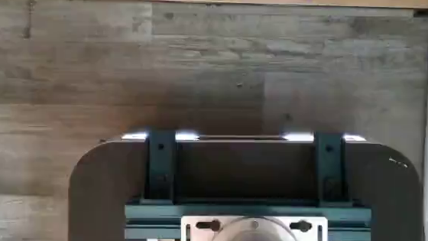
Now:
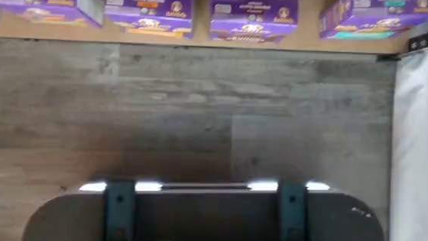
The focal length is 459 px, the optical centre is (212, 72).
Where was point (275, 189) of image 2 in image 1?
[312, 139]
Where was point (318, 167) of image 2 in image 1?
[352, 123]
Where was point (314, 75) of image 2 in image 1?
[348, 31]
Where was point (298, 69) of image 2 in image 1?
[332, 25]
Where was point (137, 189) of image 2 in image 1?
[177, 138]
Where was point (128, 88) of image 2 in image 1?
[162, 46]
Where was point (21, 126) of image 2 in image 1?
[61, 83]
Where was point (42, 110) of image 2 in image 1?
[80, 67]
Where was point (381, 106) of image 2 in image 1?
[417, 63]
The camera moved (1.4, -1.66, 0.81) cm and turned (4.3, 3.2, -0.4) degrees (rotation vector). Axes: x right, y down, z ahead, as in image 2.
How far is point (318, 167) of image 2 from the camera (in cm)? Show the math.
In image 1: (352, 123)
Lens distortion: small
Corrected for the turn = (352, 123) rotated by (-4.3, -3.2, 0.4) degrees = (325, 158)
Shift in y = 158 - 167 = -9 px, too small to triangulate
Depth ≈ 99.4 cm
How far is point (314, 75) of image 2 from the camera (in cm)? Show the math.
In image 1: (348, 31)
Lens distortion: small
Corrected for the turn = (348, 31) rotated by (-4.3, -3.2, 0.4) degrees = (320, 67)
Shift in y = 67 - 75 = -8 px, too small to triangulate
Depth ≈ 100.8 cm
